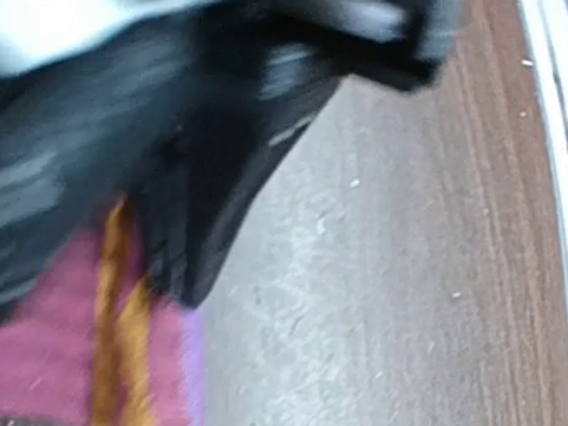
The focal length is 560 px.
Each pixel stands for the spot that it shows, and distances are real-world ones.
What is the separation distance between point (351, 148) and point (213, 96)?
11.7 cm

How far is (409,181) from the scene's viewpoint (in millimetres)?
225

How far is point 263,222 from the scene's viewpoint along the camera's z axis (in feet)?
0.645

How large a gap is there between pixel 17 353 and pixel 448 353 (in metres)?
0.161

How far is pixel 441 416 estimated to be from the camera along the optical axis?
8.24 inches

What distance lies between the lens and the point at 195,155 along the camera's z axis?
4.67 inches

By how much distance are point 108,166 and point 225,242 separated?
3.48 inches

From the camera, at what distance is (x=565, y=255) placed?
256 millimetres

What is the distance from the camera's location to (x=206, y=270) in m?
0.149

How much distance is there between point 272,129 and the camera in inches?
4.34

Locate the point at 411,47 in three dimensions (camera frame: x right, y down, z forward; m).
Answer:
(0.022, -0.029, 0.095)

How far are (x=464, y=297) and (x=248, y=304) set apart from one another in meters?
0.095

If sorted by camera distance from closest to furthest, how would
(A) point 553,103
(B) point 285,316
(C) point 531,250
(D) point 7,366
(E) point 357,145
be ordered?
(D) point 7,366 → (B) point 285,316 → (E) point 357,145 → (C) point 531,250 → (A) point 553,103

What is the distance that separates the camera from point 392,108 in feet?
0.752

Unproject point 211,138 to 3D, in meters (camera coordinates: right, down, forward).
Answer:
(-0.015, -0.015, 0.114)

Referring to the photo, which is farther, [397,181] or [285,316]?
[397,181]

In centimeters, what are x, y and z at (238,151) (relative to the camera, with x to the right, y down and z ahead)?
(-0.9, -1.2, 11.4)

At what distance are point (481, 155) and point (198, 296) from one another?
0.152 metres

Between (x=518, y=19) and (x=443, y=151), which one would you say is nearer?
(x=443, y=151)

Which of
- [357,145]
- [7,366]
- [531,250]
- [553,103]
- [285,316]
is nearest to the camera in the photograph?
[7,366]

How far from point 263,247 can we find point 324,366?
4.7 cm

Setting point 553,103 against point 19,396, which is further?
point 553,103

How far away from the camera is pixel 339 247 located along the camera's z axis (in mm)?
206
